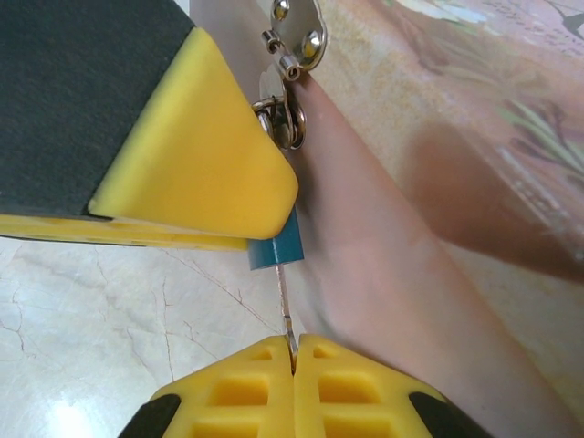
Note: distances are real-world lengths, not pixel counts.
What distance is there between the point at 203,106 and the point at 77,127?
0.064ft

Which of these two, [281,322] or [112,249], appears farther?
[112,249]

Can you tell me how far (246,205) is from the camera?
7.1 centimetres

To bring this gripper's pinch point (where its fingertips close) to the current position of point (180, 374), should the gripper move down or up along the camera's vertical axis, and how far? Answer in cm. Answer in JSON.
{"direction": "down", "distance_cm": 3.7}

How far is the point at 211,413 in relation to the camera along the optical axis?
0.190 feet

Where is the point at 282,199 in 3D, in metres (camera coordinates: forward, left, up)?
(0.077, 0.001, 0.005)

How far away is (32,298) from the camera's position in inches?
7.69

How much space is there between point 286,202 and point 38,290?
0.188 metres

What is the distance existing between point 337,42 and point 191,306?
14.9cm

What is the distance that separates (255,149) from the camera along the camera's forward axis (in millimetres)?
70

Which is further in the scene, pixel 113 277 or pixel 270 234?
pixel 113 277

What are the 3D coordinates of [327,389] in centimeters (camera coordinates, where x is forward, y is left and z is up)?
(7.1, -0.8, -3.3)

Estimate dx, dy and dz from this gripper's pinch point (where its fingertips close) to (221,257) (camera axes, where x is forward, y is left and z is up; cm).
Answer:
(10.3, 3.8, 1.5)

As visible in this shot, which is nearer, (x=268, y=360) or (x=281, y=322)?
(x=268, y=360)

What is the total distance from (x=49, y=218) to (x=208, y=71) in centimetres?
3.4

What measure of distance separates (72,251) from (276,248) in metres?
0.176

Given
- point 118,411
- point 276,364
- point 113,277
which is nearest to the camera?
point 276,364

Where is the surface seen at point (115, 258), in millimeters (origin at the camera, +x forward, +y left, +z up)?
(203, 98, -22)

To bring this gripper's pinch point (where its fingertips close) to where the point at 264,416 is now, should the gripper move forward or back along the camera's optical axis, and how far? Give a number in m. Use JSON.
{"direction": "back", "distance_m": 0.036}

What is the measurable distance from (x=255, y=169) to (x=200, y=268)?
5.31 inches

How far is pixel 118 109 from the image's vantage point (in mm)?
55

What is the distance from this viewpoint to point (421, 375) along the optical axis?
0.236ft

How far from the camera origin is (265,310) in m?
0.179

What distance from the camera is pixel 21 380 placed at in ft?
0.570

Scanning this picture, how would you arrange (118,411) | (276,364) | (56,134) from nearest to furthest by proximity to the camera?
(56,134) → (276,364) → (118,411)

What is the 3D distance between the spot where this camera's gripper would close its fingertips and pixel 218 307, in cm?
9.7

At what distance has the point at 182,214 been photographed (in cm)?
6.1
